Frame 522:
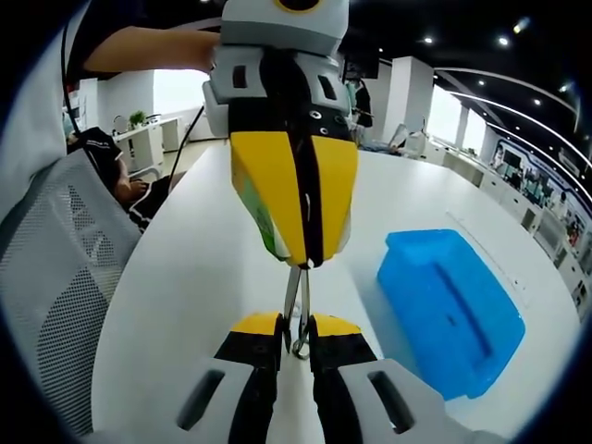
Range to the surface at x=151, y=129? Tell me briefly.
Looks like 83.5 inches.

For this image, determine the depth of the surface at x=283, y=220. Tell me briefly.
About 2.4 inches from the camera.

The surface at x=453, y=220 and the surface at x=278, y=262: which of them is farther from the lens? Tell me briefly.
That would be the surface at x=453, y=220.

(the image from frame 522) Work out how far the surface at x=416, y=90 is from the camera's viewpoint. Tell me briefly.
Maybe 106.1 inches.

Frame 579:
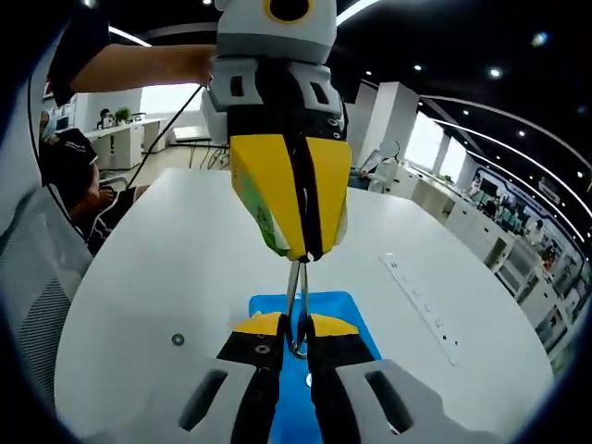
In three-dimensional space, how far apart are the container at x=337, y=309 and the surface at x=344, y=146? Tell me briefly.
Approximately 8.3 inches.

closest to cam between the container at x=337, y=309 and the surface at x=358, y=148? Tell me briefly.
That's the container at x=337, y=309.

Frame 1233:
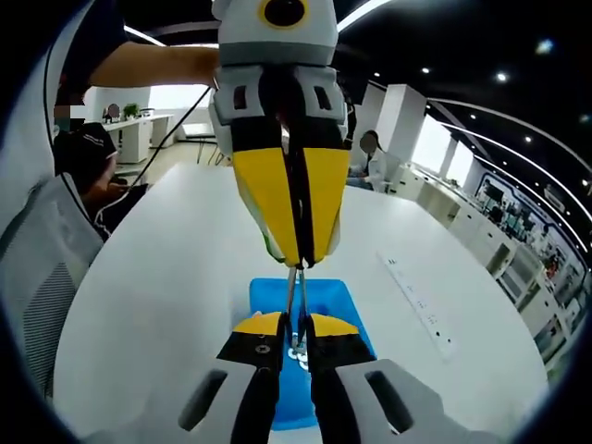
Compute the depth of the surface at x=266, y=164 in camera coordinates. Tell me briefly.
Close to 2.9 inches.

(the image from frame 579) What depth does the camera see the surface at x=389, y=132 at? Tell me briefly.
It's roughly 133.8 inches from the lens.

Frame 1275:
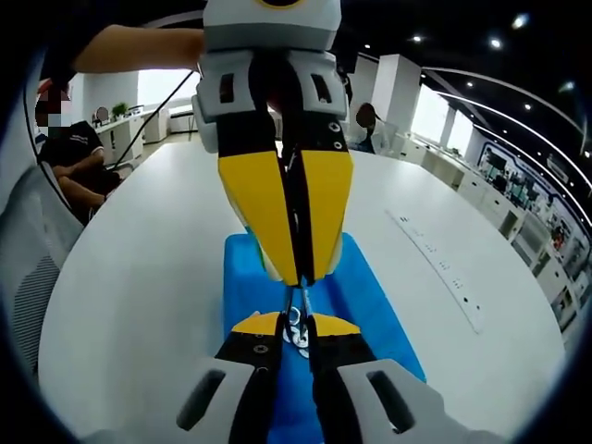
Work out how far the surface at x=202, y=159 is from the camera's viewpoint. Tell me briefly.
Around 17.5 inches.

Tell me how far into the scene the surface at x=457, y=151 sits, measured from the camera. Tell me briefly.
I'd say 141.4 inches.

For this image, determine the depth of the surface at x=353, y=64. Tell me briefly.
Its depth is about 47.0 inches.

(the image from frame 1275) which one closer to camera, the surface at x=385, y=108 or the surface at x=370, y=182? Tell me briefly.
I'd say the surface at x=370, y=182.

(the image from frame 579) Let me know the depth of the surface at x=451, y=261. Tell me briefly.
It's roughly 18.6 inches from the lens.

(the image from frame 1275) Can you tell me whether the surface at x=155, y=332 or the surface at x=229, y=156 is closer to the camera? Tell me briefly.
I'd say the surface at x=229, y=156.

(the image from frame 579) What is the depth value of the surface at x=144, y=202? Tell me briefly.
Looks like 14.8 inches.

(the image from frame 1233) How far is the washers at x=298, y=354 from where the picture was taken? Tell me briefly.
Its depth is about 7.5 inches.

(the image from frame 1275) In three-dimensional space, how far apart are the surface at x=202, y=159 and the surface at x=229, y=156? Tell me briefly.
Estimated: 18.4 inches.

